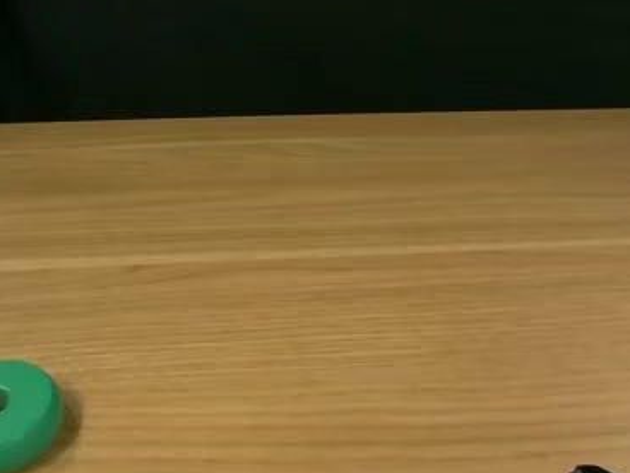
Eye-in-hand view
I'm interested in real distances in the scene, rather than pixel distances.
[request] What's the as-the-crow-flies distance from point <415, 293> to point <413, 396>? Tell me briefly.
[reply] Approximately 0.08 m.
[request] Depth estimate for point <415, 293>, please. Tell me briefly.
[reply] Roughly 0.39 m from the viewpoint.
[request] How far is point <596, 242> to point <618, 461>? Tell me briefly.
[reply] 0.19 m or so.
[request] Point <413, 396> is how far from the camera? Tell me briefly.
[reply] About 0.32 m.
[request] How far from the camera would you say point <168, 122> is? Tell me briefly.
[reply] Close to 0.59 m.
[request] Distance between point <168, 122> and point <367, 312> please
Tell me briefly.
[reply] It comes to 0.30 m.
[request] How far away from the viewer does point <618, 461> sit? Tell me briefly.
[reply] 0.30 m from the camera.
[request] How much distance separates the camera from point <596, 242>? Tell me briefly.
[reply] It's about 0.45 m away.
